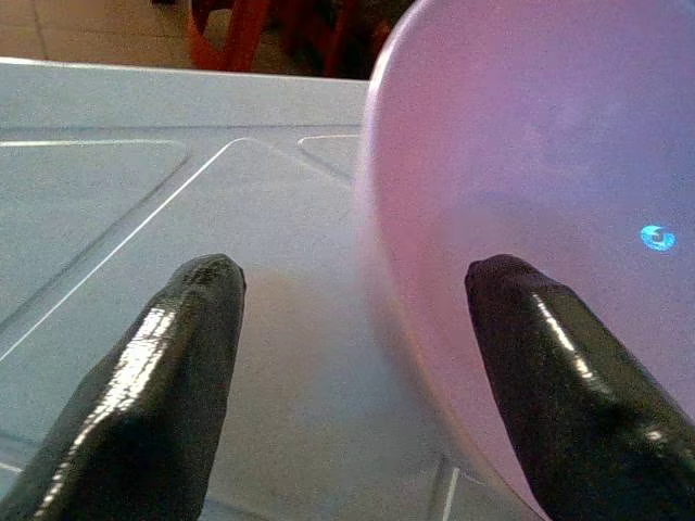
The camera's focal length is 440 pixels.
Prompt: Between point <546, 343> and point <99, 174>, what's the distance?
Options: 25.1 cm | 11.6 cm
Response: 11.6 cm

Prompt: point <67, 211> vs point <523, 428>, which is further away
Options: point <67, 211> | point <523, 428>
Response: point <67, 211>

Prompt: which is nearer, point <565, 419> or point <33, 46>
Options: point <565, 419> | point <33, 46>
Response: point <565, 419>

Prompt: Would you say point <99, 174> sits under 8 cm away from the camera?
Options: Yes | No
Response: No

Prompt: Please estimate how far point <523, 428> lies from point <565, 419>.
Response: 1.1 cm

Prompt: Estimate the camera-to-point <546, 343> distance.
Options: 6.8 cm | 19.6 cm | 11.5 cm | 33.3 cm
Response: 6.8 cm

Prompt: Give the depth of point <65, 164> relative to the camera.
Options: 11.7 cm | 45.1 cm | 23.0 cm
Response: 11.7 cm

